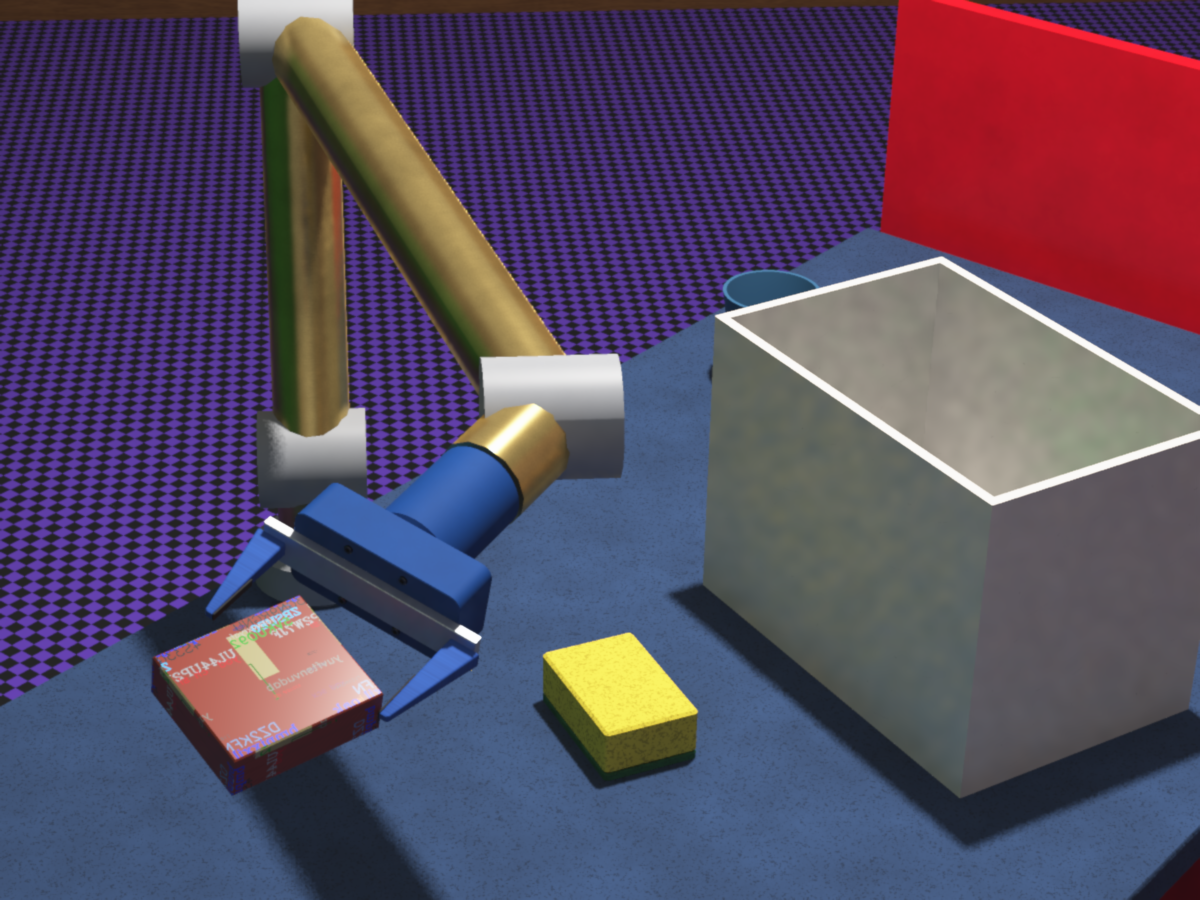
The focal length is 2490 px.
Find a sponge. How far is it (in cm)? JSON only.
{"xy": [619, 706], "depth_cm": 162.9}
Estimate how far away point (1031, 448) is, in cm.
177.4
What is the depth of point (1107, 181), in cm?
226.7
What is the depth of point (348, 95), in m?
1.601
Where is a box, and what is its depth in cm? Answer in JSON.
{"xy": [265, 694], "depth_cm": 120.1}
